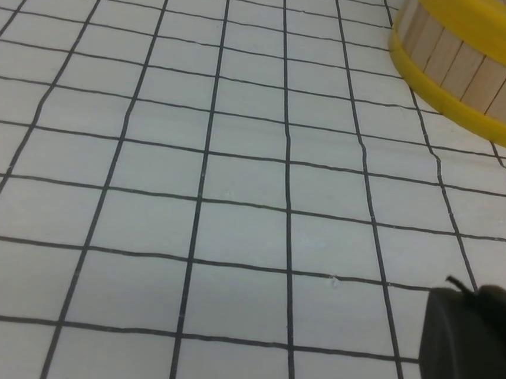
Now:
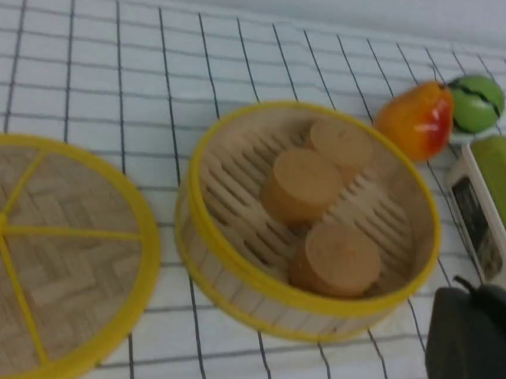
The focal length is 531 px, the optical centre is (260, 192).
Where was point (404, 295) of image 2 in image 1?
out of view
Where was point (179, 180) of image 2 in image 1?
[390, 29]
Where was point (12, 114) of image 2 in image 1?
out of view
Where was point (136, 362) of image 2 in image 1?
[363, 133]
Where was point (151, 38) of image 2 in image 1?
out of view
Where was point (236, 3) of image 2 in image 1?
out of view
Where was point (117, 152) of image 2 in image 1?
[329, 4]
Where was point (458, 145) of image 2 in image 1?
out of view
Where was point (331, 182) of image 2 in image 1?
out of view
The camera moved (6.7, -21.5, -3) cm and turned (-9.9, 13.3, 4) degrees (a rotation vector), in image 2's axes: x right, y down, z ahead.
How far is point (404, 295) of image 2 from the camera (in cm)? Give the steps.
In image 1: out of view, so can't triangulate
Depth by eye ~ 39.5 cm
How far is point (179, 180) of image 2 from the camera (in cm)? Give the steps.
In image 1: (390, 29)
Lens distortion: small
Corrected for the turn = (390, 29) rotated by (9.9, -13.3, -4) degrees = (253, -77)
Shift in y = -77 - 180 = -257 px
Pixels from centre = -77 - 192 = -269 px
Depth = (focal length * move down - pixels from centre * move ahead) / shift = (531 * (-21.5) - (-269) * (-3)) / (-257) = (-11416.5 - 807) / (-257) = -12223.5 / (-257) = 47.6 cm
